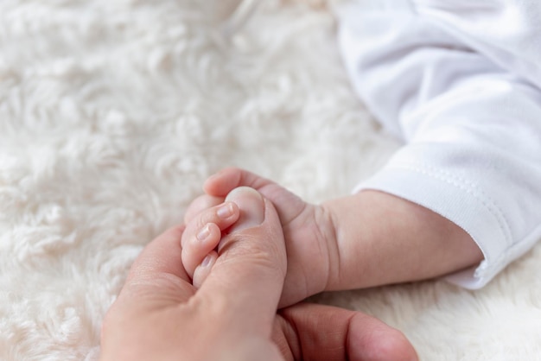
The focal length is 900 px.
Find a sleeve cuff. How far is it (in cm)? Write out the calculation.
Position in the image: (454, 211)
Edge pixels: (395, 164), (507, 262)
Span in pixels = √((507 - 395)² + (262 - 164)²) = 149 px
Real span ≈ 5.3 cm
Distance from the camera = focal length · real span / span in pixels = 900 · 5.3 / 149 = 32.0 cm
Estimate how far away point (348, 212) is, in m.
0.324
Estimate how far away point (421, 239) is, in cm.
32.0
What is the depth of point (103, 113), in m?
0.360
